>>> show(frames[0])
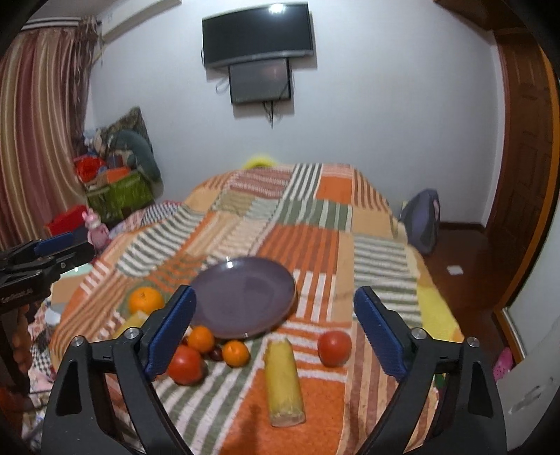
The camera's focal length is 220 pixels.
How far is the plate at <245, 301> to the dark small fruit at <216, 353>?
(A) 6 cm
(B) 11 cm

(B) 11 cm

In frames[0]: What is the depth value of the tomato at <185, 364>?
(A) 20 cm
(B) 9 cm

(A) 20 cm

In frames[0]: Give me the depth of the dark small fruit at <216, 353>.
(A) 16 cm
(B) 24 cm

(B) 24 cm

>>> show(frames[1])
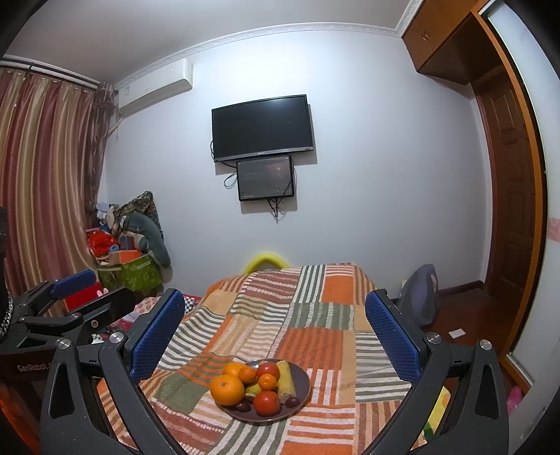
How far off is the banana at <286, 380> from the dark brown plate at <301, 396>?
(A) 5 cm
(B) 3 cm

(A) 5 cm

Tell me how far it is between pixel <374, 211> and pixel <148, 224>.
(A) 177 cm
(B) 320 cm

(A) 177 cm

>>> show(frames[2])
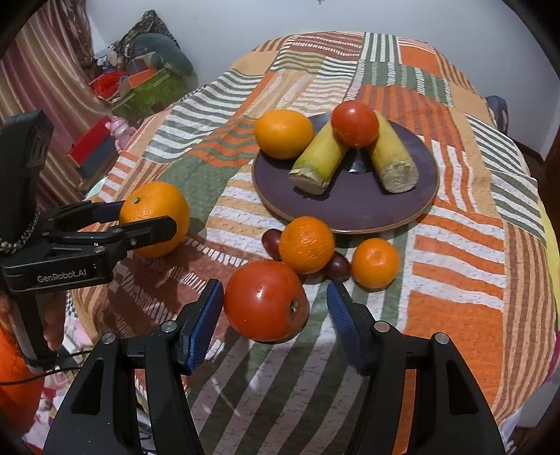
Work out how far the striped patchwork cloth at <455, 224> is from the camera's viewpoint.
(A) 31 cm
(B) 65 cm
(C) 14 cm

(C) 14 cm

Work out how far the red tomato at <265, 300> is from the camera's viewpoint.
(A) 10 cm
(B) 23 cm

(A) 10 cm

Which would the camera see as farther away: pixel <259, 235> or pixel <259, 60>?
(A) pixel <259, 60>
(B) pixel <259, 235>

(A) pixel <259, 60>

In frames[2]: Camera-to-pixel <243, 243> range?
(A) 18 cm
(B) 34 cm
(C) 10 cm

(A) 18 cm

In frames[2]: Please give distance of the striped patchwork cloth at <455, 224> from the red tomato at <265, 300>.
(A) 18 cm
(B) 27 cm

(A) 18 cm

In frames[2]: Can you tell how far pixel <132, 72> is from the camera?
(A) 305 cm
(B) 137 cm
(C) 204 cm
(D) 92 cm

(D) 92 cm

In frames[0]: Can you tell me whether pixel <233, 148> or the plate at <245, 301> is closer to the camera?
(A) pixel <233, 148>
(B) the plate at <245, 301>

(B) the plate at <245, 301>

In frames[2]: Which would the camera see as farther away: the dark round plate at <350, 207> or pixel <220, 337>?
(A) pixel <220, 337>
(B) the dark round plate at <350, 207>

(B) the dark round plate at <350, 207>

